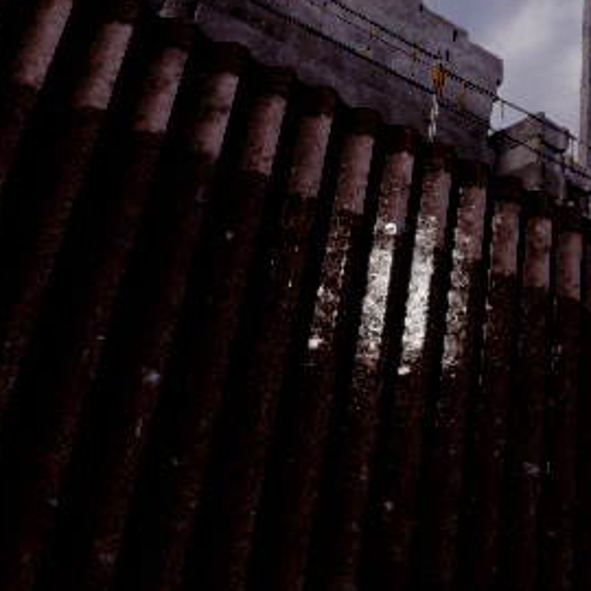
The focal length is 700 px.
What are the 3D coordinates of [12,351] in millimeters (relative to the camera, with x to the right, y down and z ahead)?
(-1983, 375, 5263)

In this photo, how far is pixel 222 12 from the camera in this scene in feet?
24.7

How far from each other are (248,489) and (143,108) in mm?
3354

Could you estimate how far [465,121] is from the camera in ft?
28.7

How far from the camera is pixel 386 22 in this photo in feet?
27.8

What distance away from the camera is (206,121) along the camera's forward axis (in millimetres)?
6404

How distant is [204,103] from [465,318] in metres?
3.33

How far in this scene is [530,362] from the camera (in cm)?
743

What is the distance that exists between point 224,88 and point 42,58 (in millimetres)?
1528

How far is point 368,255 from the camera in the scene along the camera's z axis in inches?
273

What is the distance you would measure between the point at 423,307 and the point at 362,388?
110cm

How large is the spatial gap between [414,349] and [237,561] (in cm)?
254

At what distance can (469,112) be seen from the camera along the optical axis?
878 centimetres

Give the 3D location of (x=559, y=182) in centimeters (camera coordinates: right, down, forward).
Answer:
(355, -153, 898)

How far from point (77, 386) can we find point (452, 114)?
5685mm

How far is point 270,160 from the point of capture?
6.52 metres

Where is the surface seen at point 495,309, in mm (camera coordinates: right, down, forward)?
(2193, 131, 7405)

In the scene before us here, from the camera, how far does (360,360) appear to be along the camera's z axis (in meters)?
6.59
